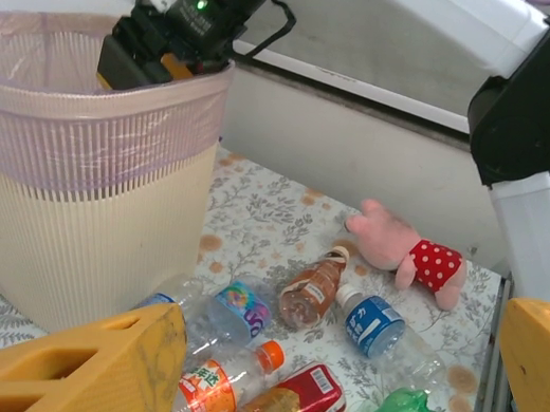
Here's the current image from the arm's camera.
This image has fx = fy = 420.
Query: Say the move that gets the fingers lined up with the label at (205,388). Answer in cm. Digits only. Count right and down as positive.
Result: [-12.3, 27.8]
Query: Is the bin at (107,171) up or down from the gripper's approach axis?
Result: down
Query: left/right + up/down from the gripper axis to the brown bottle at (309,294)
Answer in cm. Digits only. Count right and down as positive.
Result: [-3.6, 28.6]
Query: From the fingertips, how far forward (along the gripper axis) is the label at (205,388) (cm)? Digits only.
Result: 18.7
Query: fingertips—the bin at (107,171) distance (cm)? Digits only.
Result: 33.3
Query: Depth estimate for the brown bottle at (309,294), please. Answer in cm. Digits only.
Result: 50.8
